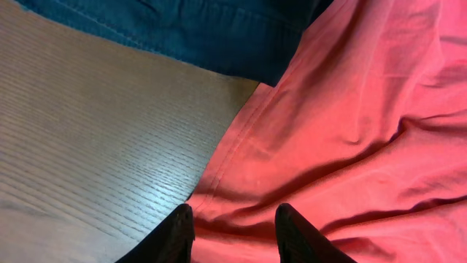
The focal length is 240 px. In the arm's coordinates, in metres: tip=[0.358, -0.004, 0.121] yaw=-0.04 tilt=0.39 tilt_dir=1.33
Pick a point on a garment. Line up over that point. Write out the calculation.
Garment: pixel (343, 145)
Going straight down, the gripper lands at: (223, 156)
Error right in the picture ≈ 0.117 m
Error up in the picture ≈ 0.011 m
Picture right, in the arm's axes = (cos(yaw), sin(yaw)) = (cos(-0.04), sin(-0.04)) = (0.999, -0.040)
Picture up, in the arm's axes = (-sin(yaw), cos(yaw)) = (0.040, 0.999)
Move = error right × picture right + error up × picture up = 0.117 × (0.999, -0.040) + 0.011 × (0.040, 0.999) = (0.117, 0.006) m
New position = tip + move = (0.358, -0.004) + (0.117, 0.006) = (0.475, 0.002) m
Length of the move = √(0.117² + 0.006²) = 0.117 m
Lined up before moving (within 0.02 m)? 0.117 ≥ 0.02, so no
